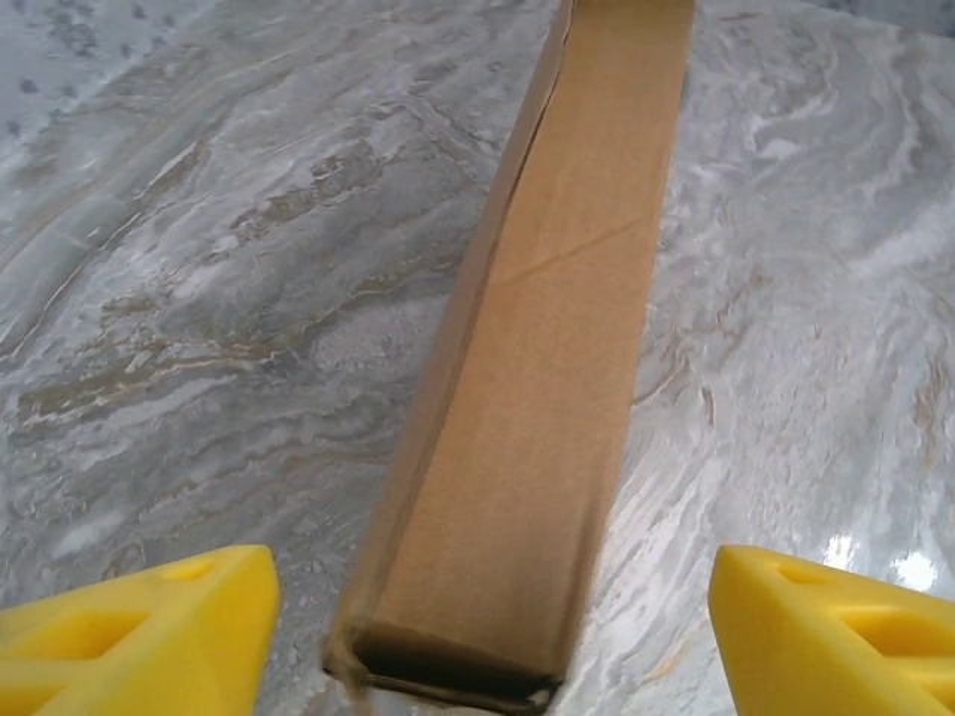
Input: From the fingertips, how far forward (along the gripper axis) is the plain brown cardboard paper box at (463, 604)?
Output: 1.2 cm ahead.
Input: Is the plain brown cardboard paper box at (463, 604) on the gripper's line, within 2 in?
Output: Yes
